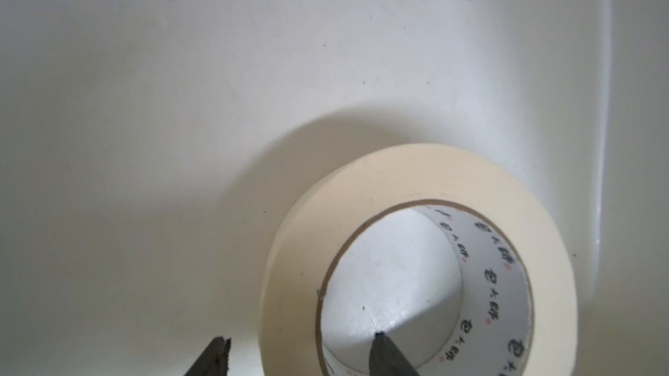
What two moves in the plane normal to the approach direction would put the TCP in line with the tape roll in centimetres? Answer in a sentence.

7.4 centimetres to the right and 1.5 centimetres down should do it.

